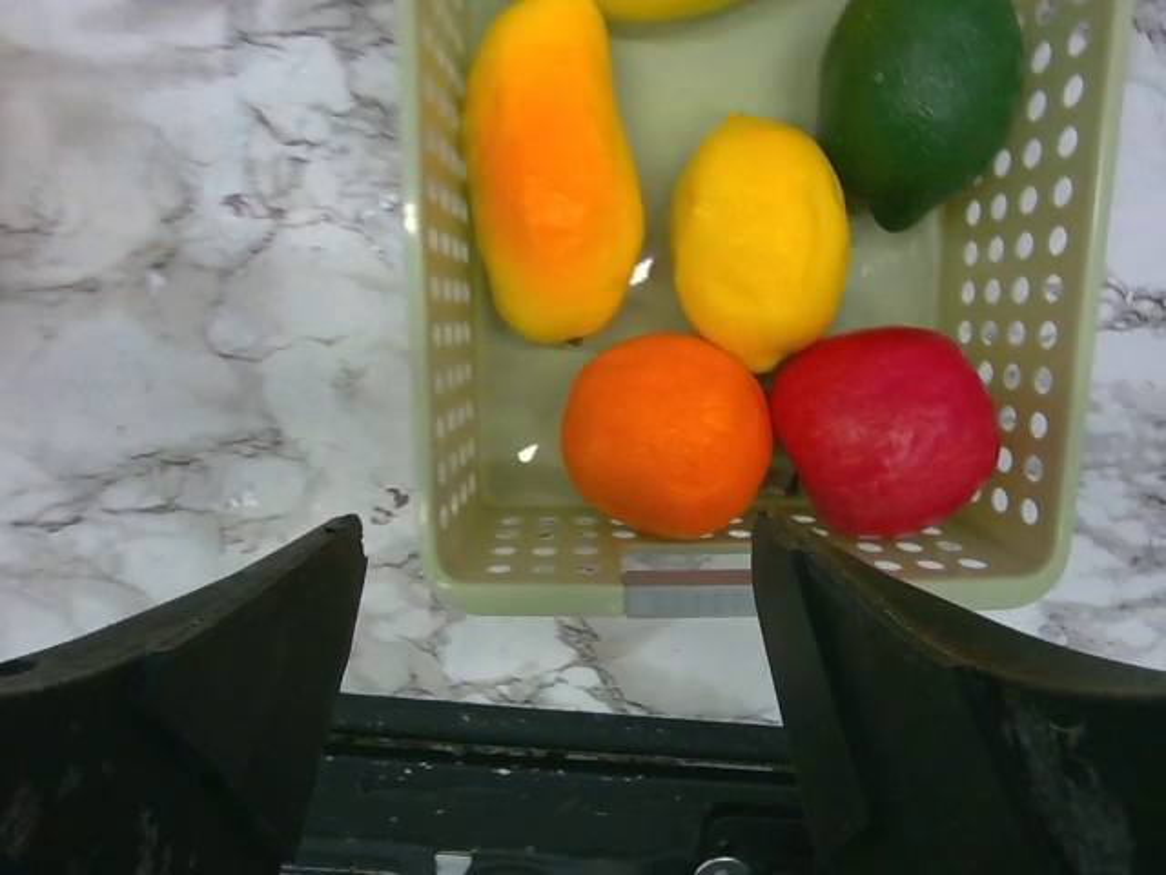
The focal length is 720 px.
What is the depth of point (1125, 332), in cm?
30.0
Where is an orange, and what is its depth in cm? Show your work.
Location: (665, 420)
Endpoints: (574, 382), (760, 483)
Span in the image = √((760 − 574)² + (483 − 382)²) = 212 px
Physical span ≈ 7.2 cm
Depth = focal length × physical span / span in the image = 720 × 7.2 / 212 = 24.5 cm
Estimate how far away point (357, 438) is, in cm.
30.2
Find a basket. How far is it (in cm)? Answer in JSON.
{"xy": [1002, 268], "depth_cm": 25.2}
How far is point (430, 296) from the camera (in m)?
0.22
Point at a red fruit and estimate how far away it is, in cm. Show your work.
Location: (884, 414)
Endpoints: (840, 336), (939, 522)
Span in the image = √((939 − 840)² + (522 − 336)²) = 211 px
Physical span ≈ 7.2 cm
Depth = focal length × physical span / span in the image = 720 × 7.2 / 211 = 24.6 cm
